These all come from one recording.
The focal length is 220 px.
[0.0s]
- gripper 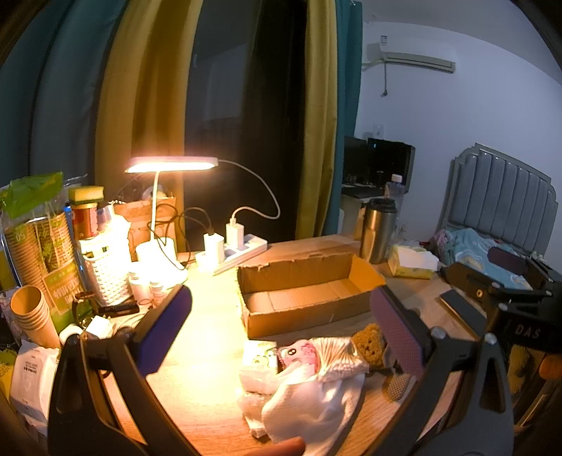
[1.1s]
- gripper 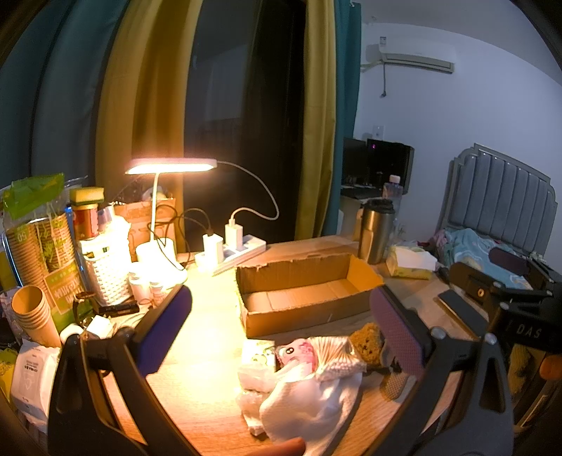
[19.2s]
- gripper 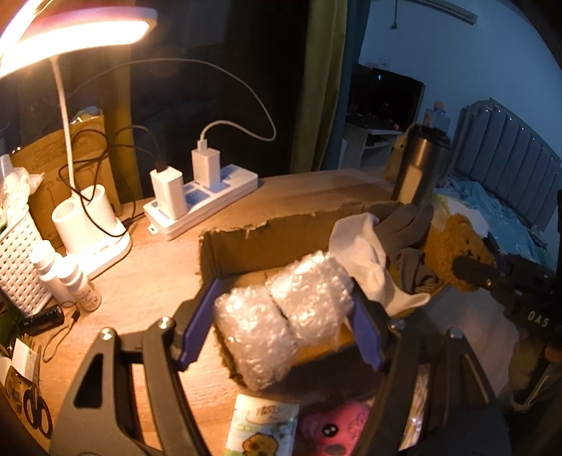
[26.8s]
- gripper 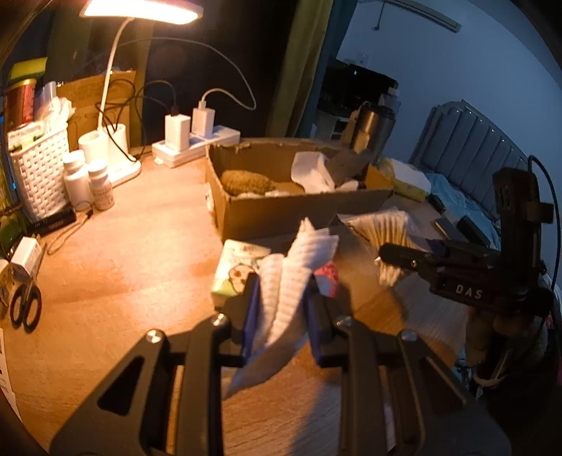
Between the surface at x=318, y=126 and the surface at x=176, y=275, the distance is 123.4 cm.
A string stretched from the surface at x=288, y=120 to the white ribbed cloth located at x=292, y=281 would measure 98.9 cm.
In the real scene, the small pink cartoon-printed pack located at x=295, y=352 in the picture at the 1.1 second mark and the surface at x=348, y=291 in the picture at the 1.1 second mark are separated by 22.0 cm, point to point.
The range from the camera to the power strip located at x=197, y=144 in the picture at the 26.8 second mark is 35.4 cm.
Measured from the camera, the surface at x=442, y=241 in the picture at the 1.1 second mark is 140.7 cm away.
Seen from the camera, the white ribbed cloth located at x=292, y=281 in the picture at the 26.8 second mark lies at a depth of 10.7 cm.
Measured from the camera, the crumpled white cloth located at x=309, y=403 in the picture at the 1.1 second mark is 18.1 cm away.
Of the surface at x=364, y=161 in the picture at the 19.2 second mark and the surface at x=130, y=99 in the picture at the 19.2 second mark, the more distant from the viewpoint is the surface at x=364, y=161 in the picture at the 19.2 second mark.
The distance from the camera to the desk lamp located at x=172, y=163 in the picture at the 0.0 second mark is 27.2 cm.
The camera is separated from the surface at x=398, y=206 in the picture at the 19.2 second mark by 25.0 cm.
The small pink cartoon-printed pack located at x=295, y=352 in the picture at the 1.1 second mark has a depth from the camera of 25.7 cm.
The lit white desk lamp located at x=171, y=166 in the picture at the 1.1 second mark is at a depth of 27.8 cm.
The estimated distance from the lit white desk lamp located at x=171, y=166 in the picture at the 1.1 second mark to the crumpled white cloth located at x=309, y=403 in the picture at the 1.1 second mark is 36.0 cm.
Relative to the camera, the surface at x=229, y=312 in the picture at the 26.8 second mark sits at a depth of 8.4 cm.
